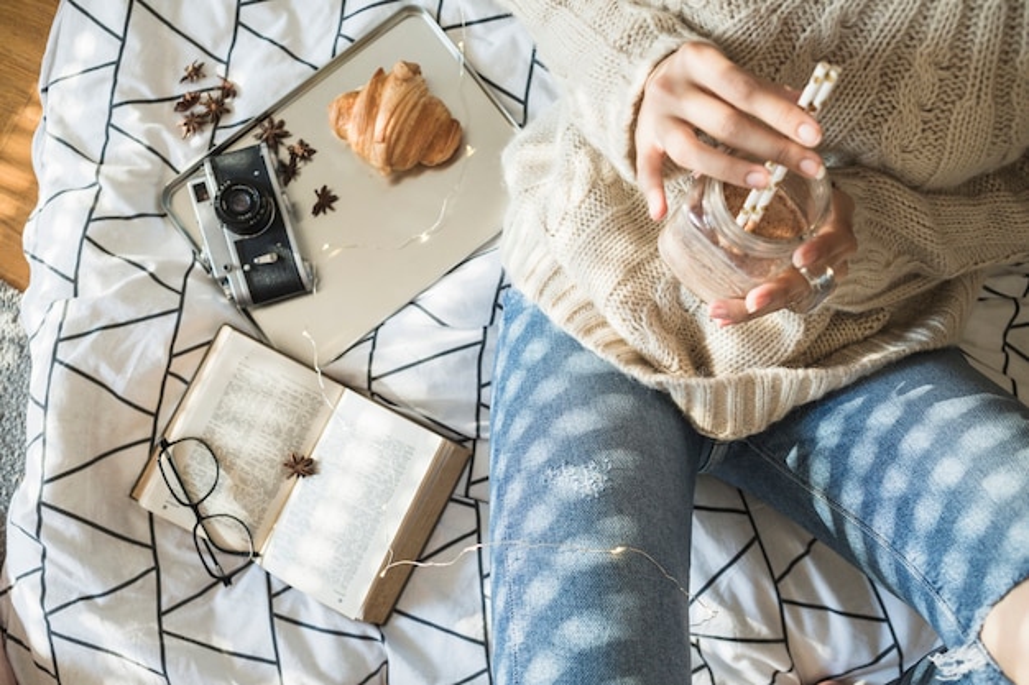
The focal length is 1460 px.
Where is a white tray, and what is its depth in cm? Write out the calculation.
Pixel: (372, 204)
Edge pixels: (286, 352), (457, 50)
Size in pixels = sqrt((457 - 286)**2 + (352 - 50)**2) = 347 px
Physical size ~ 30.8 cm
Depth = focal length * physical size / size in pixels = 1460 * 30.8 / 347 = 129.6 cm
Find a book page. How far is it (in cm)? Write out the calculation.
Pixel: (350, 503)
Edge pixels: (308, 592), (393, 413)
Size in pixels = sqrt((393 - 308)**2 + (592 - 413)**2) = 198 px
Physical size ~ 16.7 cm
Depth = focal length * physical size / size in pixels = 1460 * 16.7 / 198 = 123.1 cm
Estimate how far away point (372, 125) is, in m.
1.26
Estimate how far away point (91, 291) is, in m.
1.26
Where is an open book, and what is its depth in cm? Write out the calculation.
Pixel: (286, 505)
Edge pixels: (175, 416), (428, 537)
Size in pixels = sqrt((428 - 175)**2 + (537 - 416)**2) = 280 px
Physical size ~ 23.8 cm
Depth = focal length * physical size / size in pixels = 1460 * 23.8 / 280 = 124.1 cm
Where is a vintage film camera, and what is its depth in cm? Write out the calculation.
Pixel: (249, 229)
Edge pixels: (224, 153), (272, 301)
Size in pixels = sqrt((272 - 224)**2 + (301 - 153)**2) = 156 px
Physical size ~ 13.6 cm
Depth = focal length * physical size / size in pixels = 1460 * 13.6 / 156 = 127.3 cm
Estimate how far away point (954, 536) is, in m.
1.01
